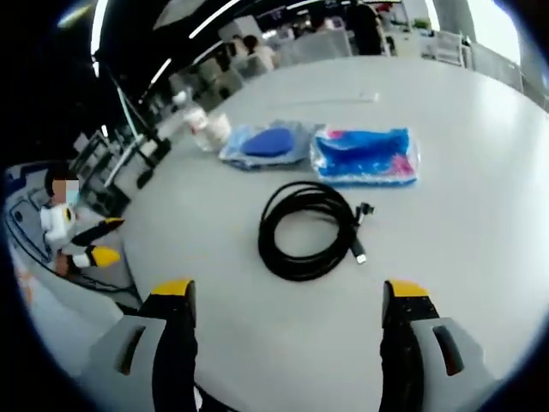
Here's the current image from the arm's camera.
The blue disc at (266, 143) and the paper cup at (211, 130) sit about 13.2 centimeters from each other.
Seen from the camera, pixel (199, 206) lies further off than pixel (217, 240) by about 6.6 centimeters.
The camera is separated from the blue disc at (266, 143) by 31.9 centimeters.
From the lens, the paper cup at (211, 130) is about 34.4 centimeters away.
The camera is separated from pixel (205, 288) by 19.7 centimeters.
From where the picture was taken, pixel (341, 209) is about 17.9 centimeters away.
The distance from the camera to pixel (226, 322) comes out to 16.1 centimeters.
